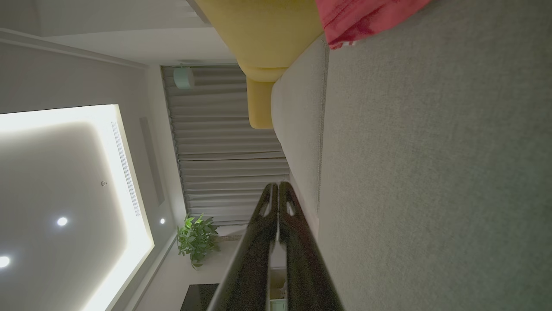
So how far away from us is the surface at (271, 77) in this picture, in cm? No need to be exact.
Its depth is about 192 cm.
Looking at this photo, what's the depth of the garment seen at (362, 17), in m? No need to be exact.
0.15 m, roughly.
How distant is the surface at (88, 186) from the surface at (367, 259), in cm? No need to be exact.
My estimate is 313 cm.
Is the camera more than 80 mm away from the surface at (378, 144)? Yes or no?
Yes
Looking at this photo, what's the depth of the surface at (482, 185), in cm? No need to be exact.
Its depth is about 11 cm.
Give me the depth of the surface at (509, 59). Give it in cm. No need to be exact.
Its depth is about 9 cm.
